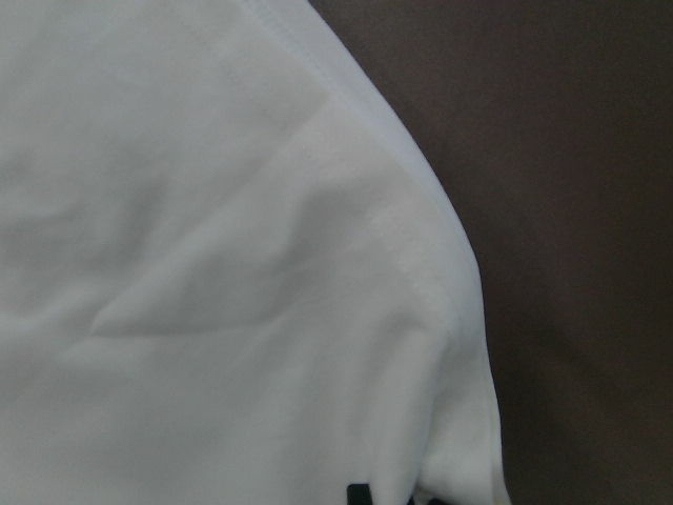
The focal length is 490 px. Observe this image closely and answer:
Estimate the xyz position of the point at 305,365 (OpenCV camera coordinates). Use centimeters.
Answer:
(-1.1, 3.9, 16.4)

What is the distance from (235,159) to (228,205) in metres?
0.016

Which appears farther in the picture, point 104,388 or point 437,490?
point 104,388

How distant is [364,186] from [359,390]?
67 millimetres

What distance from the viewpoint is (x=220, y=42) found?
17.5 centimetres

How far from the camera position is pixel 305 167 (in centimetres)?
16.5

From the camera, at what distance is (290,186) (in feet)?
0.542

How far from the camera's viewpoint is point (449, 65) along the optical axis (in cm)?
16.9

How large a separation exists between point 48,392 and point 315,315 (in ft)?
0.317

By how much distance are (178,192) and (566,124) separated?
0.136 m

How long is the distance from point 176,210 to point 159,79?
0.049 m

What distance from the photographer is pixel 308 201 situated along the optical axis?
164mm

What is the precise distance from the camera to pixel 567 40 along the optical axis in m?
0.167

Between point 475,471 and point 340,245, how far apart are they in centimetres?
8.0

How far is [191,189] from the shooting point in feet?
0.557

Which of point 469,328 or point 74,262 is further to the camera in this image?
point 74,262

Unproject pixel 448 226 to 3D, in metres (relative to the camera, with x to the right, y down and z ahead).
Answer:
(0.036, -0.008, 0.157)

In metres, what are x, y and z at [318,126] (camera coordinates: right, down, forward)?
(-0.007, -0.043, 0.168)

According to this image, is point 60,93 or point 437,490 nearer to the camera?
point 437,490

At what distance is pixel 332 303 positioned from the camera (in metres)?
0.165

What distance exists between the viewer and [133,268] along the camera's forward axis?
17.0 centimetres
